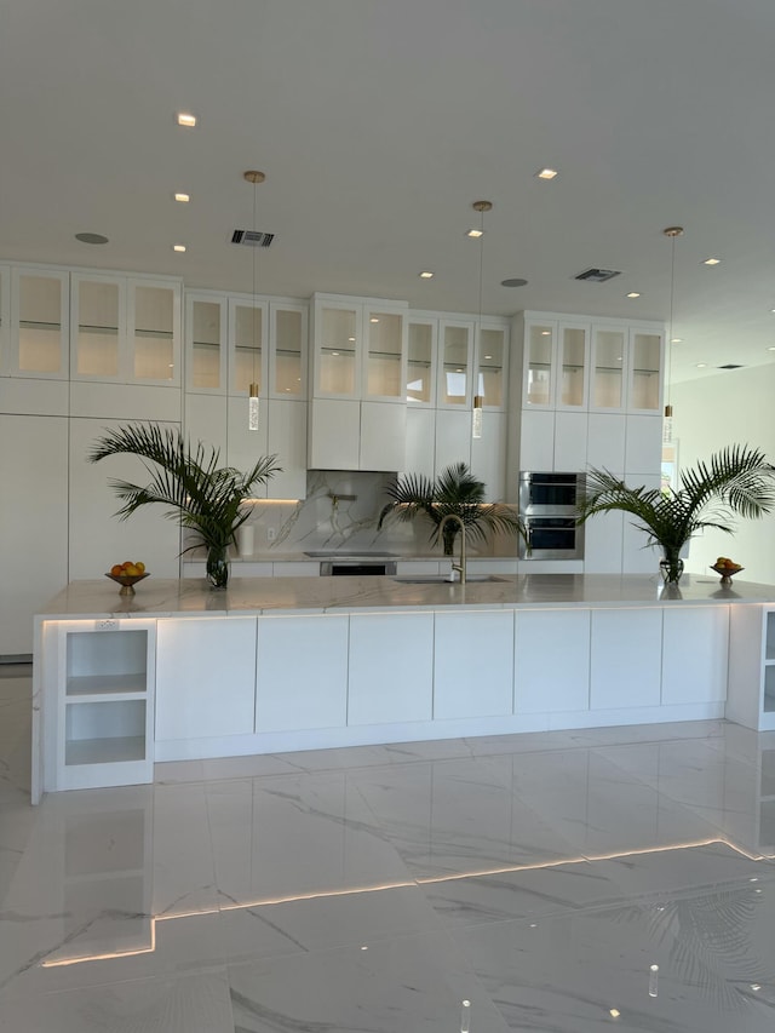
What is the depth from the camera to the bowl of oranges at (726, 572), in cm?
467.6
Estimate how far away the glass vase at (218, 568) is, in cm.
398.6
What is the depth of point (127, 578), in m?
3.639
